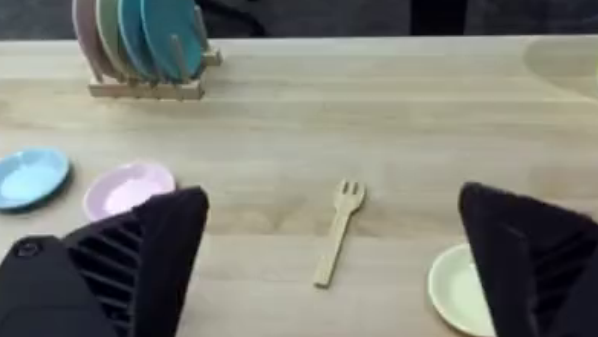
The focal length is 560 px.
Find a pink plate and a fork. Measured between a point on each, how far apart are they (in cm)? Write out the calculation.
Pink plate: pixel (124, 189), depth ≈ 50.0 cm
Fork: pixel (341, 232), depth ≈ 44.8 cm
Difference across the image ≈ 19.5 cm
Depth difference = 50.0 - 44.8 = 5.2 cm
Distance = sqrt(difference across the image^2 + depth difference^2) = sqrt(19.5^2 + 5.2^2) = 20.2 cm
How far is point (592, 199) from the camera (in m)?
0.465
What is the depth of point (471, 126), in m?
0.544
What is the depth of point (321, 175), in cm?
50.7
